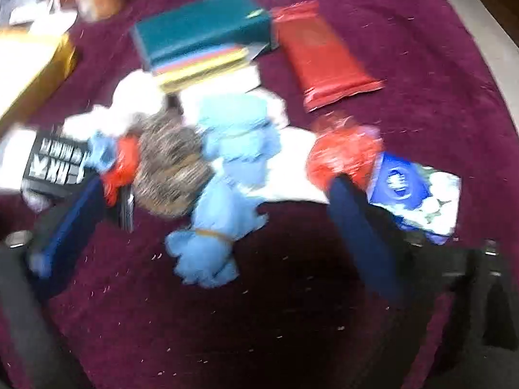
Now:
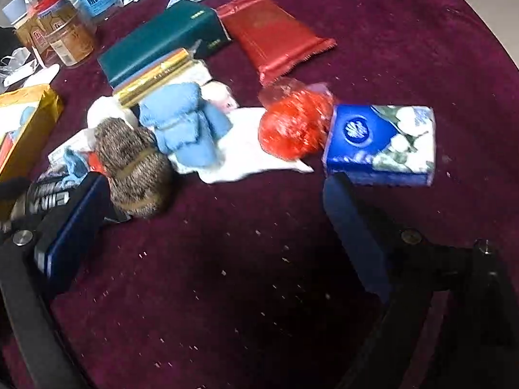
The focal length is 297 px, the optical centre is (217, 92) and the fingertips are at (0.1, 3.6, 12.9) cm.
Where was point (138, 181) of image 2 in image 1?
[178, 184]
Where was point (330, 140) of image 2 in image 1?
[374, 186]
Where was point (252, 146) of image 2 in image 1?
[298, 172]
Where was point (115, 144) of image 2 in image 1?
[166, 143]
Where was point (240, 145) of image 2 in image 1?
[286, 168]
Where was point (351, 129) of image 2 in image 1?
[394, 181]
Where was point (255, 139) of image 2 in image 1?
[302, 166]
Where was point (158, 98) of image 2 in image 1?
[223, 102]
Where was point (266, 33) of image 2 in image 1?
[319, 56]
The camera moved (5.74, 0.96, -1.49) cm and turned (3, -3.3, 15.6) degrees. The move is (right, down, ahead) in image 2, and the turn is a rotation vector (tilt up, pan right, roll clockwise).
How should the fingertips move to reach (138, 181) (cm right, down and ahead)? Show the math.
Same point in image 1: (178, 184)
Lens distortion: small
With the camera's turn undone = (178, 184) rotated by (-3, 3.3, -15.6) degrees = (223, 206)
Disparity in x = 223 − 138 = 85 px
Pixels from centre = 223 − 217 = 6 px
Depth = (focal length × move right − pixels from centre × move ahead) / disparity = (297 × 5.74 − 6 × (-1.49)) / 85 = (1704.78 − (-8.94)) / 85 = 1713.72 / 85 = 20.2 cm
Right of the camera ≈ -5.7 cm
Down from the camera ≈ 6.4 cm
Offset = (right, down, depth) − fingertips = (-5.7, 6.4, 20.2) − (0.1, 3.6, 12.9) = (-5.8, 2.8, 7.3) cm
If I closed now, would that point be between the fingertips? no
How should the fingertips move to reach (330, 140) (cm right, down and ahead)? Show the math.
Same point in image 1: (374, 186)
Lens distortion: too large to triangulate
Estimated depth ≈ 18.1 cm
Right of the camera ≈ 7.4 cm
Down from the camera ≈ 3.1 cm
Offset = (right, down, depth) − fingertips = (7.4, 3.1, 18.1) − (0.1, 3.6, 12.9) = (7.3, -0.5, 5.2) cm
If I closed now, would that point be between the fingertips? no
